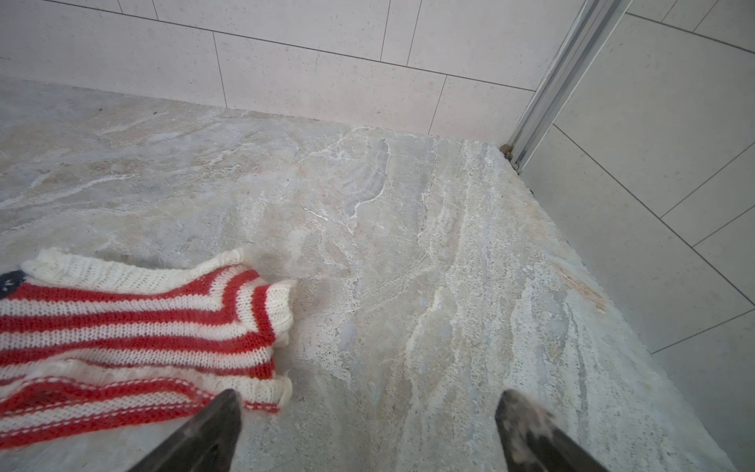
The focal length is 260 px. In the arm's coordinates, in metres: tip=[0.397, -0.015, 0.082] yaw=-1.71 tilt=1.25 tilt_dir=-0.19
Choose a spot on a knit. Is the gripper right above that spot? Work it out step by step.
Knit: pixel (124, 343)
Spot straight below the gripper: (341, 450)
Error right in the image ≈ -0.132 m
Error up in the image ≈ 0.045 m
Image right, in the arm's axes = (cos(yaw), sin(yaw)) = (cos(-1.71), sin(-1.71)) = (-0.139, -0.990)
Image up, in the arm's axes = (-sin(yaw), cos(yaw)) = (0.990, -0.139)
Move = error right × image right + error up × image up = -0.132 × (-0.139, -0.990) + 0.045 × (0.990, -0.139) = (0.063, 0.124) m
Target = tip + move = (0.397, -0.015) + (0.063, 0.124) = (0.460, 0.109) m
Length of the move = √(0.063² + 0.124²) = 0.139 m
Lined up (within 0.02 m)? 0.139 ≥ 0.02, so no
